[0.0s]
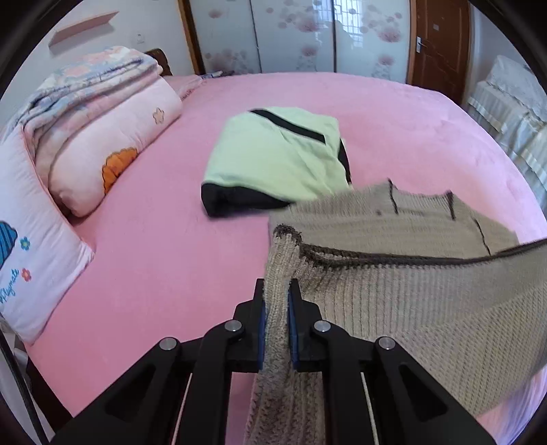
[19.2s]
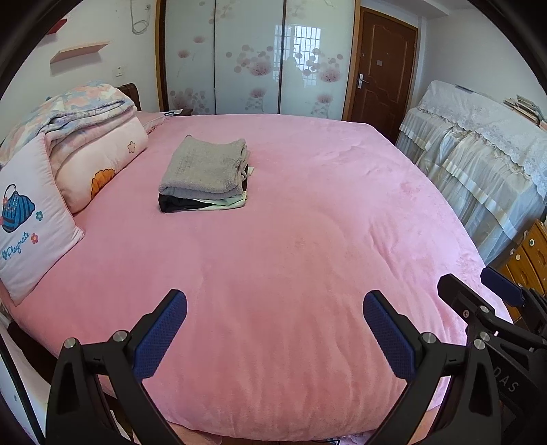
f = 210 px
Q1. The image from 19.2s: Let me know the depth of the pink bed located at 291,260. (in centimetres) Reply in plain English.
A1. Estimated at 43.9 centimeters.

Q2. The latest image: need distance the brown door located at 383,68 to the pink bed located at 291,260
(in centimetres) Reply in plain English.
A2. The distance is about 298.9 centimeters.

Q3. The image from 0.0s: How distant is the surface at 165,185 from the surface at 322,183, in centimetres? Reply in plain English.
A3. About 34.7 centimeters apart.

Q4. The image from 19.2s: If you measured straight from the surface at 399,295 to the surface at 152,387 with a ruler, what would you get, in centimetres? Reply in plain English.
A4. My estimate is 50.2 centimeters.

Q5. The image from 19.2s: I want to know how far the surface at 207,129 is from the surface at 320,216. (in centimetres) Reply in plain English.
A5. approx 100.4 centimeters

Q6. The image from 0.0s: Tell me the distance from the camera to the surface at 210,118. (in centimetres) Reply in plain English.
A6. About 66.7 centimeters from the camera.

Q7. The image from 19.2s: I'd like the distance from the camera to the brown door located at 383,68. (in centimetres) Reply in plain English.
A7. Maybe 185.8 centimeters.

